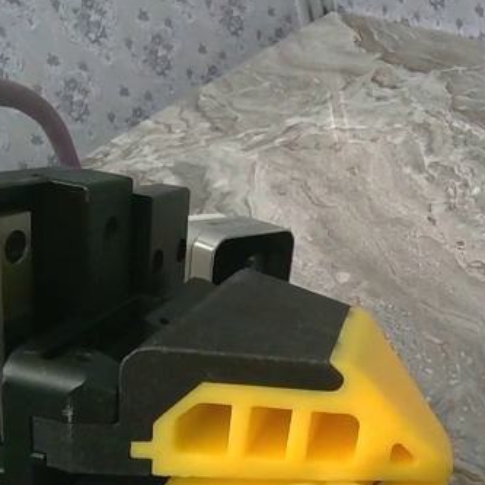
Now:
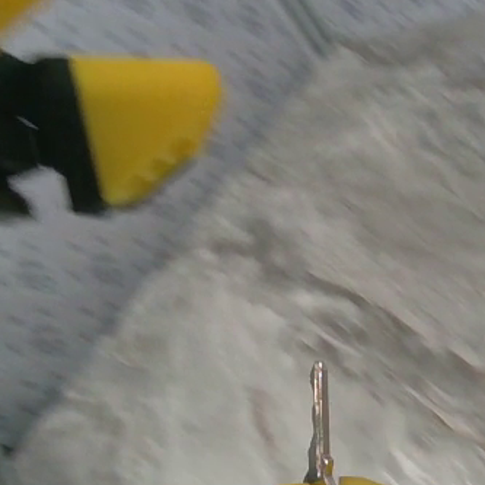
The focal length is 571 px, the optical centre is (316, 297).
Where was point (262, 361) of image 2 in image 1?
hidden
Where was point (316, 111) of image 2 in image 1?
[294, 74]
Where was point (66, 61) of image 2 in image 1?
moved
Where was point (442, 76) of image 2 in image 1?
[447, 95]
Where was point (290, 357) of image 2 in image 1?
hidden
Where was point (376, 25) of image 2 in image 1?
[382, 12]
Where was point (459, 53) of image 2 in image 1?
[471, 79]
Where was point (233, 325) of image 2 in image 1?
hidden
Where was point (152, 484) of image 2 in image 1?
out of view
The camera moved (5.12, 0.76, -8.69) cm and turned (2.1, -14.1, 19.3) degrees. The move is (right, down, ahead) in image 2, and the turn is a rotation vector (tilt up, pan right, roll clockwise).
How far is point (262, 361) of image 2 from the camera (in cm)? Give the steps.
Match in image 1: hidden, so can't triangulate
Depth by eye ~ 49.0 cm
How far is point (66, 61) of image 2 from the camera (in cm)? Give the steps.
Match in image 1: it moved, so can't triangulate
Depth by eye ~ 21.4 cm
